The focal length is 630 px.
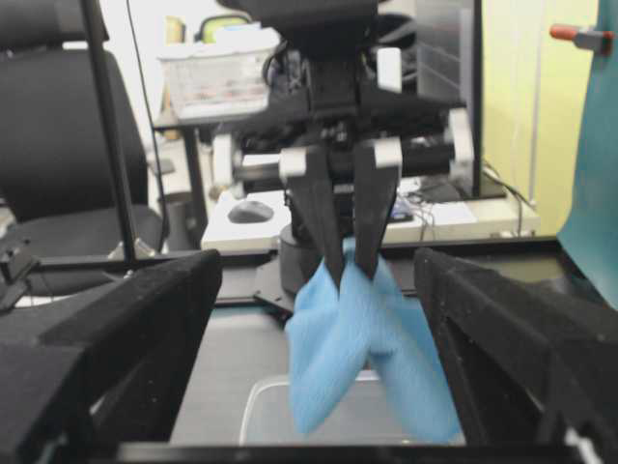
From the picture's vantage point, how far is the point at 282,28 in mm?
277

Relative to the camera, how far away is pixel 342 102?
0.319 meters

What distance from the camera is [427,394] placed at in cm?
24.1

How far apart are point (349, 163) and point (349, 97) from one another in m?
0.034

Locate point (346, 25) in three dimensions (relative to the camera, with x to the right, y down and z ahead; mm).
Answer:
(18, -95, 277)

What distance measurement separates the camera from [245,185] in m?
0.333

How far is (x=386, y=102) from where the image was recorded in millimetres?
321

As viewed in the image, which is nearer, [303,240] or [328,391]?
[328,391]

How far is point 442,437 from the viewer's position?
0.240 metres

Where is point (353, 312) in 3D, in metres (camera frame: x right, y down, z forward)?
(0.020, 0.029, 0.254)

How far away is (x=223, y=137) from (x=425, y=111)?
105 millimetres

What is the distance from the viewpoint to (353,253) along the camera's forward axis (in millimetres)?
287

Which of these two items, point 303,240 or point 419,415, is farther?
point 303,240

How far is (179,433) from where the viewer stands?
54.3 cm

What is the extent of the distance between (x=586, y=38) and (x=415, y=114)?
0.480 m

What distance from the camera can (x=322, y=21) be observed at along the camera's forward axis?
0.887 feet

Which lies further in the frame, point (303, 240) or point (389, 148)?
point (303, 240)

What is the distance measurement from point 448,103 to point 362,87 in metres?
0.045

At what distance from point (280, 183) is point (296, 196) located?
3.3 centimetres

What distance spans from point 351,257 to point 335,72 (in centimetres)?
10.0

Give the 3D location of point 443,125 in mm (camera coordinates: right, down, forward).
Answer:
(70, -59, 319)
